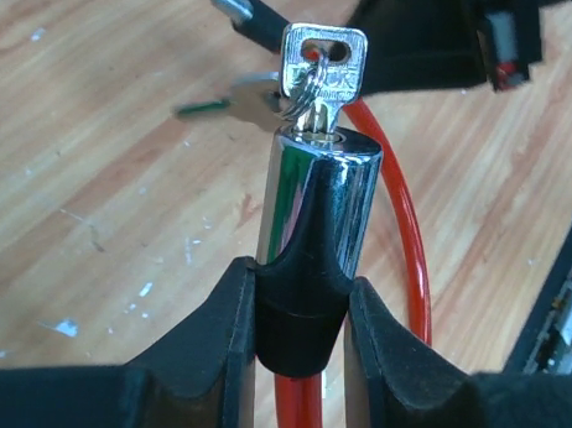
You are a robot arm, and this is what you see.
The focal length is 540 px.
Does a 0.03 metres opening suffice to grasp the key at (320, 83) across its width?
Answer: Yep.
